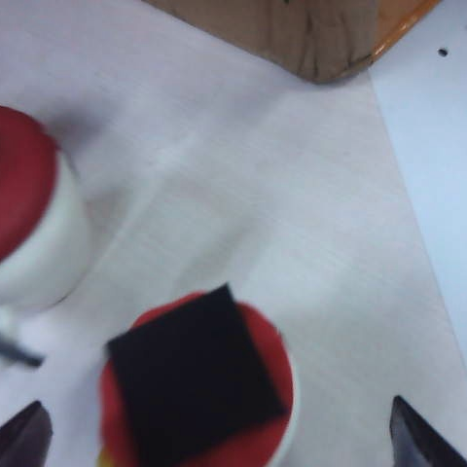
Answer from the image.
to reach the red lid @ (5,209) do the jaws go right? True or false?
False

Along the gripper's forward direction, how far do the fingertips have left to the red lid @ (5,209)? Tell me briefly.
The red lid @ (5,209): 4.6 cm.

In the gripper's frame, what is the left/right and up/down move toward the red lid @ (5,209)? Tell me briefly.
It's 6.5 cm left and 2.2 cm up.

